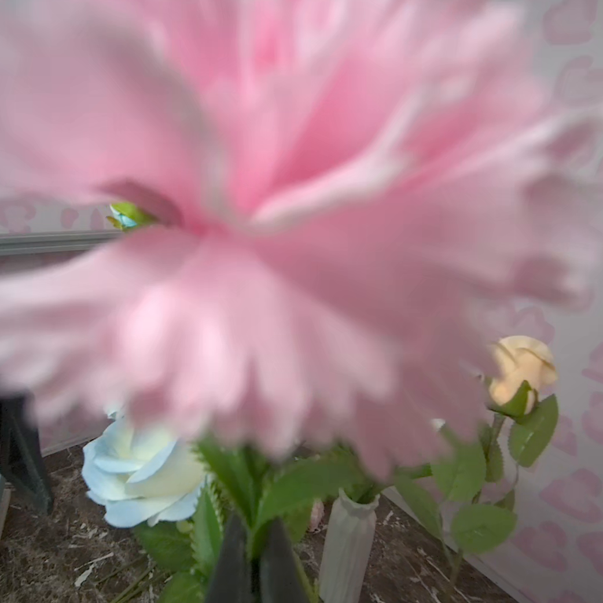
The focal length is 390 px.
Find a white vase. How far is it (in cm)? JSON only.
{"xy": [349, 535], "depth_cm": 50.1}
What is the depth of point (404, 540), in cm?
66.7
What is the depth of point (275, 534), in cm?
8.0
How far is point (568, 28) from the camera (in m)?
0.489
